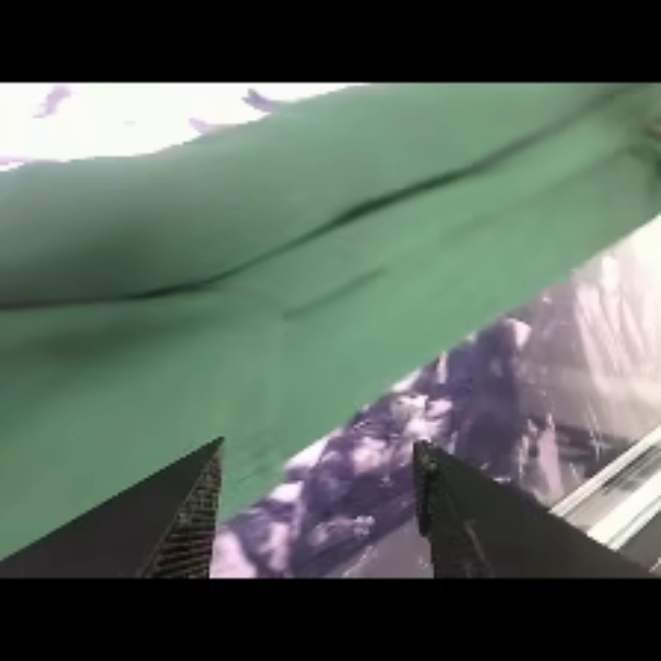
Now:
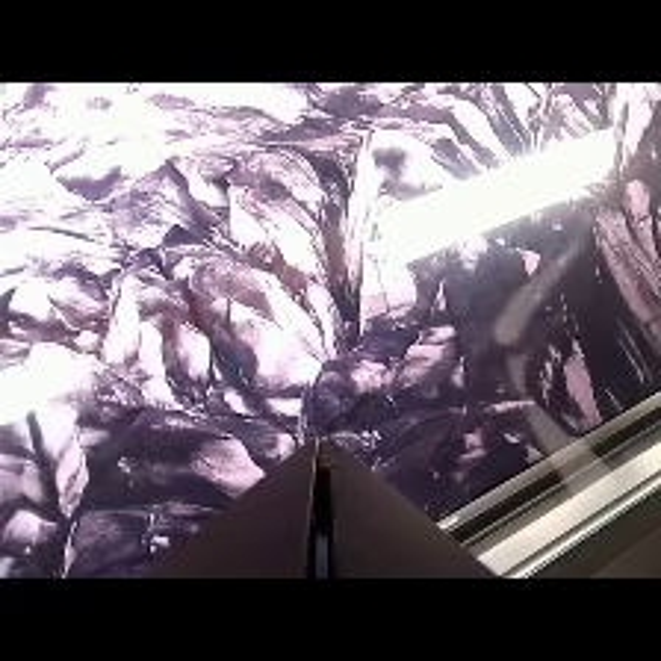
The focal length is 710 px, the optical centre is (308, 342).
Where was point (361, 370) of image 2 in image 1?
[363, 447]
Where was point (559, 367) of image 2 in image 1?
[534, 441]
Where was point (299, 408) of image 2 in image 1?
[299, 491]
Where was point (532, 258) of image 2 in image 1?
[523, 329]
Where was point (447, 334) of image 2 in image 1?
[444, 408]
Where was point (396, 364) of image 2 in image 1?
[396, 440]
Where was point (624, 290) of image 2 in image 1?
[591, 364]
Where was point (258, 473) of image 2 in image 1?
[250, 567]
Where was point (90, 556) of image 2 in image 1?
out of view
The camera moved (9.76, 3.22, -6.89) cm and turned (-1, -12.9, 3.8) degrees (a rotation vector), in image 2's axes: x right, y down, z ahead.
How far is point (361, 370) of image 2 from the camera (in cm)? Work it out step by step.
Match in image 1: (363, 447)
Lens distortion: small
With the camera's turn undone = (363, 447) rotated by (1, 12.9, -3.8) degrees = (536, 429)
Shift in x = 536 - 361 = 175 px
Pixels from centre = 536 - 308 = 228 px
Depth = (focal length * move right - pixels from centre * move ahead) / shift = (710 * 9.76 - 228 * (-6.89)) / 175 = (6929.6 - (-1570.92)) / 175 = 8500.52 / 175 = 48.6 cm
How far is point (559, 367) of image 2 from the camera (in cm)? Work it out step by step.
Match in image 1: (534, 441)
Lens distortion: small
With the camera's turn undone = (534, 441) rotated by (1, 12.9, -3.8) degrees = (733, 416)
Shift in x = 733 - 559 = 174 px
Pixels from centre = 733 - 308 = 425 px
Depth = (focal length * move right - pixels from centre * move ahead) / shift = (710 * 9.76 - 425 * (-6.89)) / 174 = (6929.6 - (-2928.25)) / 174 = 9857.85 / 174 = 56.7 cm
